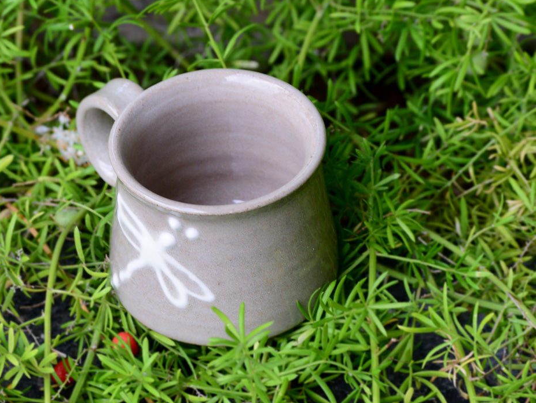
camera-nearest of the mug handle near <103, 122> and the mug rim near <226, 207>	mug rim
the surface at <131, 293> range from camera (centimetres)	40.5
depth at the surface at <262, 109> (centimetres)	42.5
